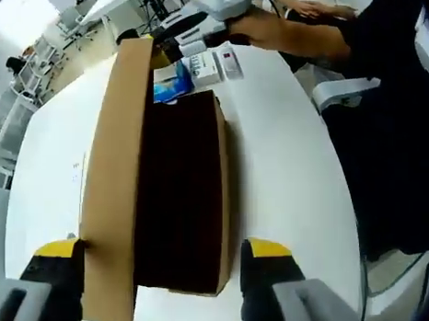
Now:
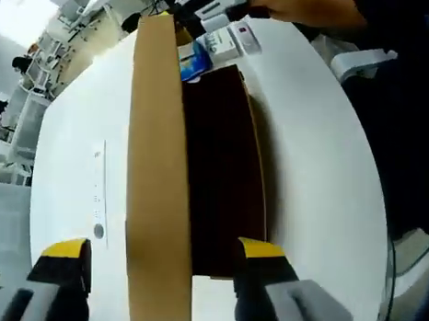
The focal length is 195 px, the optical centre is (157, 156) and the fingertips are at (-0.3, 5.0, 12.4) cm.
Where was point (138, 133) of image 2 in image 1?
[100, 145]
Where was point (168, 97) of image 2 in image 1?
[130, 114]
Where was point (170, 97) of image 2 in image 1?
[133, 113]
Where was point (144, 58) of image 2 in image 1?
[118, 76]
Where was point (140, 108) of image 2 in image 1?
[105, 122]
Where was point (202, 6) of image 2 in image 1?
[184, 31]
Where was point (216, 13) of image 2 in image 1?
[195, 39]
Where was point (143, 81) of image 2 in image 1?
[112, 98]
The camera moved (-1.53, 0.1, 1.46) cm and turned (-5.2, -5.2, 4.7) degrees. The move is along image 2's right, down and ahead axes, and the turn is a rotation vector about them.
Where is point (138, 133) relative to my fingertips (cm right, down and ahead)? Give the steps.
Same point in image 1: (100, 145)
Lens distortion: too large to triangulate
Depth by eye ~ 13.1 cm
Right of the camera = (x - centre x) * depth / focal length = (138 - 157) * 13.1 / 195 = -1.3 cm
Down from the camera = (y - centre y) * depth / focal length = (133 - 156) * 13.1 / 195 = -1.5 cm
From the fingertips = (right, down, depth) - fingertips = (-1.3, -1.5, 13.1) - (-0.3, 5.0, 12.4) = (-1.0, -6.5, 0.7) cm
Between the fingers? no
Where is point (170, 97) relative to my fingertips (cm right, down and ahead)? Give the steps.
Same point in image 1: (133, 113)
Lens distortion: too large to triangulate
Depth by eye ~ 13.8 cm
Right of the camera ~ 0.9 cm
Down from the camera ~ -4.4 cm
From the fingertips = (right, down, depth) - fingertips = (0.9, -4.4, 13.8) - (-0.3, 5.0, 12.4) = (1.2, -9.4, 1.4) cm
Between the fingers? no
